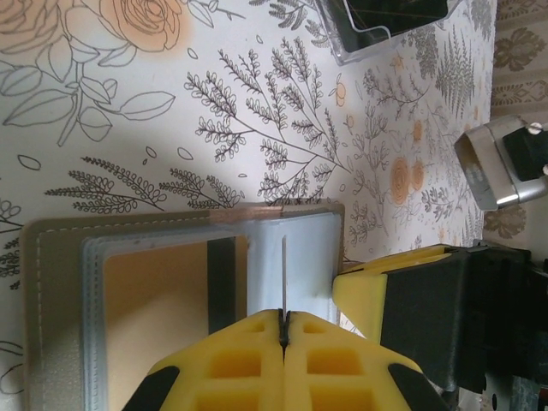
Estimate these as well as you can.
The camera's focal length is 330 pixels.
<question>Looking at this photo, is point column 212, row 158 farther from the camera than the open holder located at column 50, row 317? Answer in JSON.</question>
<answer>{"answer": true}</answer>
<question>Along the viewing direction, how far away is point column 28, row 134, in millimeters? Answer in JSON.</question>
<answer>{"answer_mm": 87}</answer>
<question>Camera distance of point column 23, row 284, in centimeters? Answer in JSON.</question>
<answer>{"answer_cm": 8.8}</answer>
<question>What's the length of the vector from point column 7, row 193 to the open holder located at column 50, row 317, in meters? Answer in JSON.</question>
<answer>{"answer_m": 0.035}</answer>
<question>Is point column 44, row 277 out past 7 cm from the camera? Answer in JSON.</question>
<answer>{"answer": true}</answer>
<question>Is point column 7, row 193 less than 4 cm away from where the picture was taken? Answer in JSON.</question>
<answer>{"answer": false}</answer>
